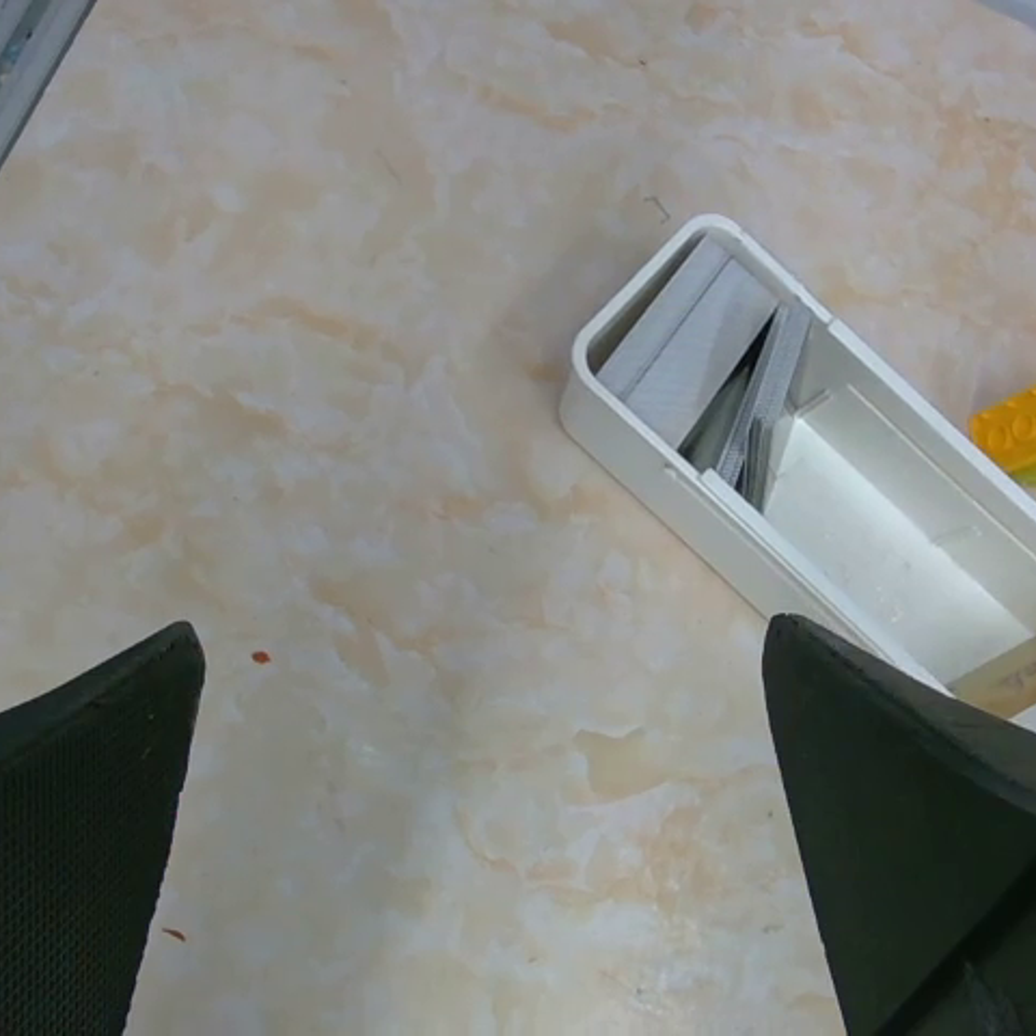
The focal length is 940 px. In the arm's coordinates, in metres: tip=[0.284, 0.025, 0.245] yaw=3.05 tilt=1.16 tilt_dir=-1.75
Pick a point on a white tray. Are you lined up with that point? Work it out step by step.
White tray: at (901, 544)
Going straight down, the gripper lands at: (371, 726)
Error right in the image ≈ 0.235 m
Error up in the image ≈ 0.082 m
Image right, in the arm's axes = (cos(yaw), sin(yaw)) = (cos(3.05), sin(3.05)) = (-0.996, 0.091)
Image up, in the arm's axes = (-sin(yaw), cos(yaw)) = (-0.091, -0.996)
Move = error right × image right + error up × image up = 0.235 × (-0.996, 0.091) + 0.082 × (-0.091, -0.996) = (-0.242, -0.060) m
Target = tip + move = (0.284, 0.025) + (-0.242, -0.060) = (0.042, -0.035) m
Length of the move = √((-0.242)² + (-0.060)²) = 0.249 m
Lined up (within 0.02 m)? 0.249 ≥ 0.02, so no
